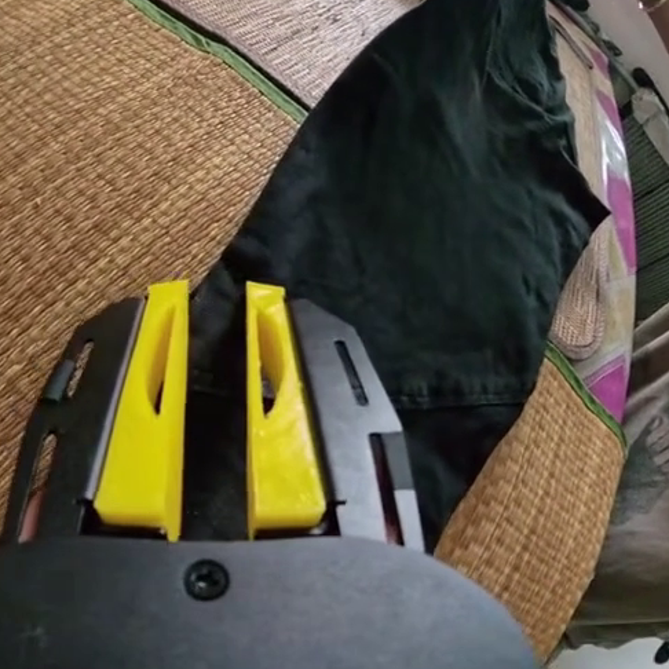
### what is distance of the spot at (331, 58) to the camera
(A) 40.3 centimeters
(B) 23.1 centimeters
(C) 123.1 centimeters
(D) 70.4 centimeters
A

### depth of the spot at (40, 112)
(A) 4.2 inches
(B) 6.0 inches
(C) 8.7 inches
C

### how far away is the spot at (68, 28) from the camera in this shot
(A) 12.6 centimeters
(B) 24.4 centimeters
B

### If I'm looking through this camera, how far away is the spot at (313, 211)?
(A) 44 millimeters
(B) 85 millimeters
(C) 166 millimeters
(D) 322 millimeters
D

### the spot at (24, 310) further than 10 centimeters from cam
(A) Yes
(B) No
A

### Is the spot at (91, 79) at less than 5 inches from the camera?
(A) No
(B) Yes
A

